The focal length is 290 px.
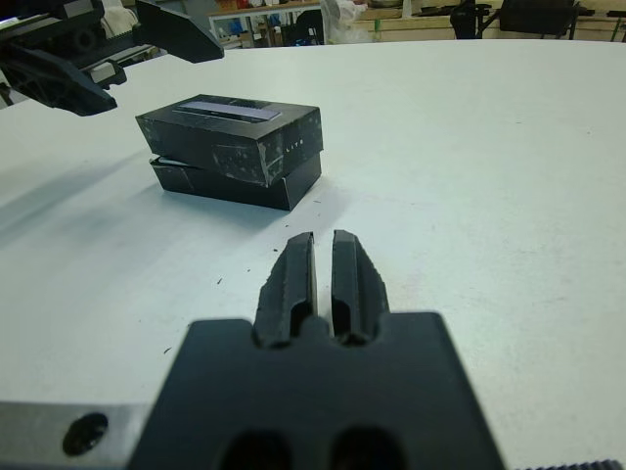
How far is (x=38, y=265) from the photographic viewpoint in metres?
0.163

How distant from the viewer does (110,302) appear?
0.136m

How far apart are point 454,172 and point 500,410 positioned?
0.491ft

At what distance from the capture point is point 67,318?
0.429 feet

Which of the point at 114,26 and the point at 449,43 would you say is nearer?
the point at 449,43

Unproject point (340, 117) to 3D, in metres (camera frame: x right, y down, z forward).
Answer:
(0.018, -0.136, 0.295)

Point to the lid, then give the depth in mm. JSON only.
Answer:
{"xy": [232, 130], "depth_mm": 157}

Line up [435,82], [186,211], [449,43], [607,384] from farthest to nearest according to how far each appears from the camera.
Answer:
1. [449,43]
2. [435,82]
3. [186,211]
4. [607,384]

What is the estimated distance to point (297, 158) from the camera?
0.174 m

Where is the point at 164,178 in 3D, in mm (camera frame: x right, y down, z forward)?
(-111, -51, 203)

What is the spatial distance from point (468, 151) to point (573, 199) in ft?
0.254

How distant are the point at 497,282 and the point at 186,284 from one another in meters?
0.141

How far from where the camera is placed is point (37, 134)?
369 mm

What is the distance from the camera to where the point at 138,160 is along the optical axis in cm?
26.5

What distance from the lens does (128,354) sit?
0.114 metres

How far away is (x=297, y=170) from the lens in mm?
177

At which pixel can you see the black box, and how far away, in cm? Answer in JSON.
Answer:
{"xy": [246, 186], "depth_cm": 18.0}

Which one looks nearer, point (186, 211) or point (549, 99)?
point (186, 211)

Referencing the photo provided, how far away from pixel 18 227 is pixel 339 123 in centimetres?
26.8
